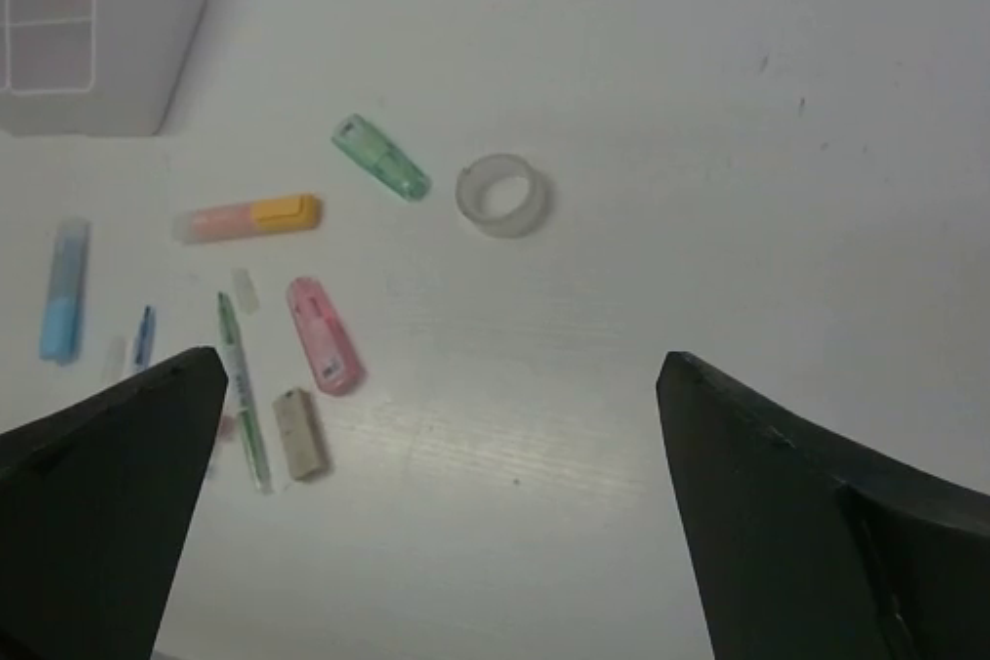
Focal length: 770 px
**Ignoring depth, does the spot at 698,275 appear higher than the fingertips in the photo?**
Yes.

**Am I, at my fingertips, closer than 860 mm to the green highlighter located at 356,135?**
Yes.

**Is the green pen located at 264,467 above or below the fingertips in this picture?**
In the picture, the green pen located at 264,467 is below the fingertips.

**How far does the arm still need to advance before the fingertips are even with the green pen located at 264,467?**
About 133 mm along the axis.

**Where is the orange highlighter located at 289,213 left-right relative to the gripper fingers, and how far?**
Close to 116 mm left.

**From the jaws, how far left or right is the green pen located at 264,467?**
I'd say 121 mm left.

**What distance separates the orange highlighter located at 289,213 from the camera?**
It's 520 mm away.

